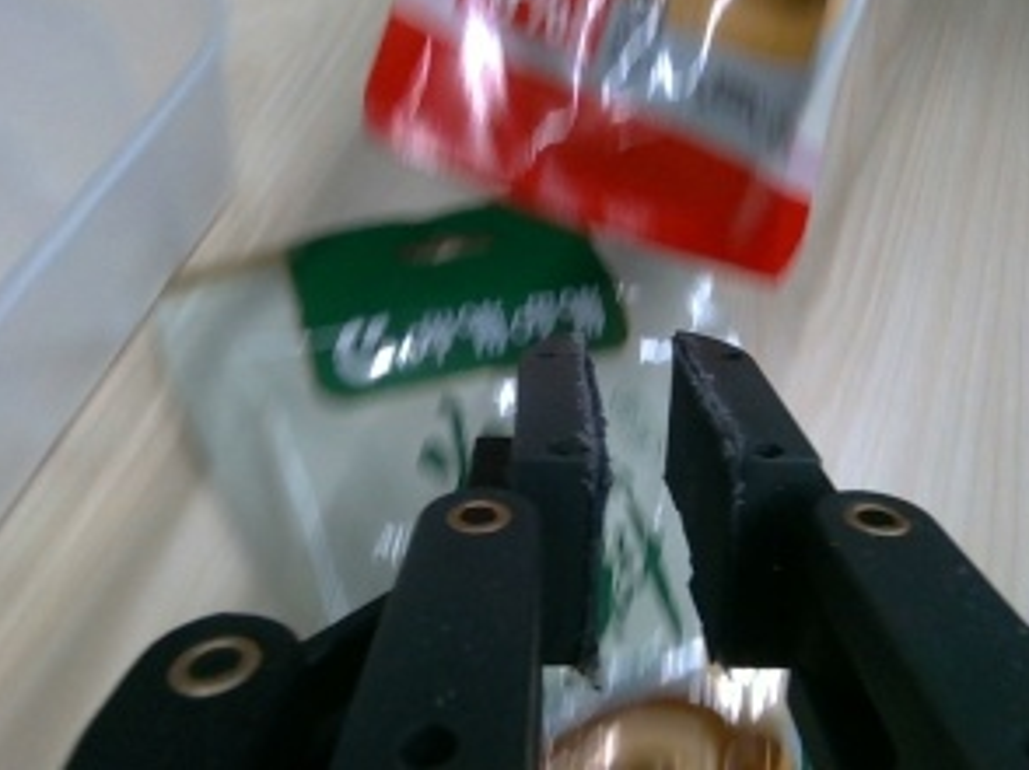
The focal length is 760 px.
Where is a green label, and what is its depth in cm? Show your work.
Location: (456, 306)
Edges: (304, 322), (603, 265)
Size in pixels = sqrt((603 - 304)**2 + (322 - 265)**2) = 304 px
Real size ~ 7.2 cm
Depth = focal length * real size / size in pixels = 760 * 7.2 / 304 = 18.0 cm
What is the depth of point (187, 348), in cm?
16.1
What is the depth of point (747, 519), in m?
0.08
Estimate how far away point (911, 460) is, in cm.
18.5
